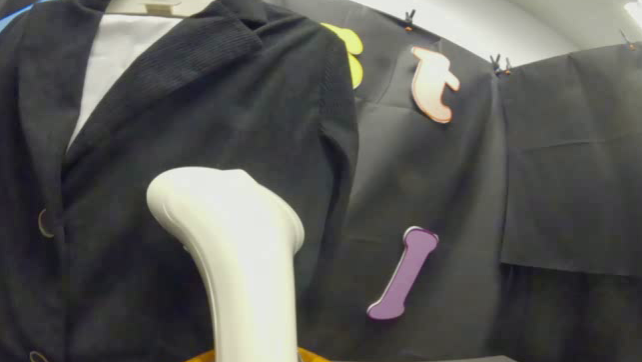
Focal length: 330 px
### the point at x=424, y=69 vs the garment steamer located at x=243, y=339, which is further away
the point at x=424, y=69

### What's the depth of the point at x=160, y=239 in this frame?
18.9 centimetres

### Is the point at x=409, y=320 nearer the camera than the point at x=25, y=41, or is it the reverse?
the point at x=25, y=41

### How far is it from the point at x=273, y=309 over to the white shirt located at x=114, y=64?
25.2 centimetres

